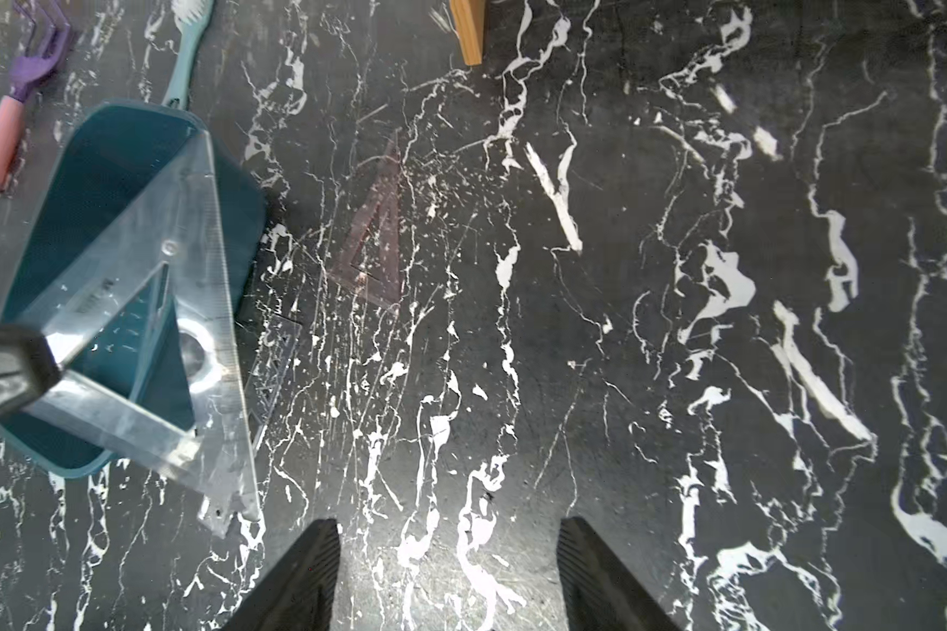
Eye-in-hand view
<question>Which word, left or right, makes 'the reddish set square at (375,242) is not to the ___ of the gripper' false from the camera's view?</question>
<answer>Left</answer>
<question>To centre the teal tub at (96,168) by trimming the frame, which side should I trim, right or left?</question>
<answer>Right</answer>
